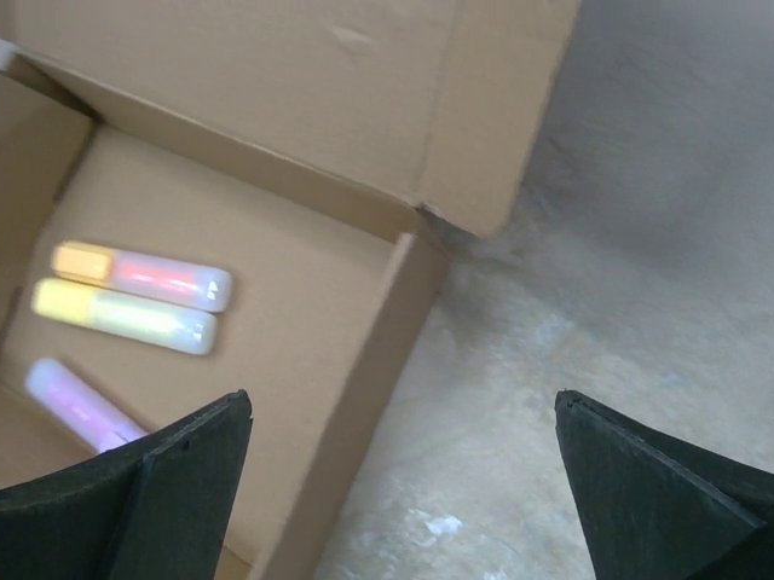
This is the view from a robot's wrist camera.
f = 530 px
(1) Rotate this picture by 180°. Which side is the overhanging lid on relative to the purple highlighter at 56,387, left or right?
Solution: left
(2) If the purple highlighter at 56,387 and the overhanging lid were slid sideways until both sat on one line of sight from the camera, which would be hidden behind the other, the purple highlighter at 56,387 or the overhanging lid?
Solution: the purple highlighter
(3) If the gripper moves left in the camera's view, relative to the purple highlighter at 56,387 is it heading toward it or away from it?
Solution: toward it
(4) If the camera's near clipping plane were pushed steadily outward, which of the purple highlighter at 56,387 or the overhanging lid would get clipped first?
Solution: the overhanging lid
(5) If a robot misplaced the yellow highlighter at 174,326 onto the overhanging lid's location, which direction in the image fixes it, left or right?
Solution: left
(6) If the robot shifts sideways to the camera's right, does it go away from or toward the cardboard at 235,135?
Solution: away from
